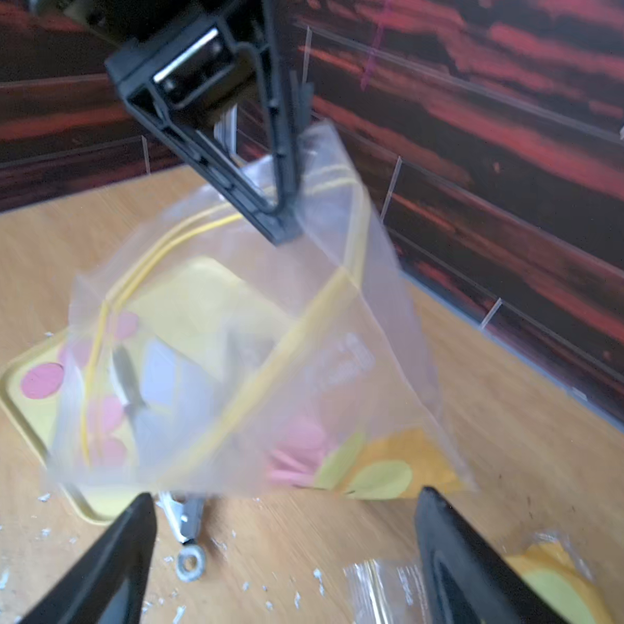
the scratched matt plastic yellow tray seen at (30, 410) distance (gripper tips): 377 millimetres.
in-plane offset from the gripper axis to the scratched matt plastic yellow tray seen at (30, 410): Left by 261 millimetres, down by 164 millimetres.
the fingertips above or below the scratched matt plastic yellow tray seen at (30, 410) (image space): Below.
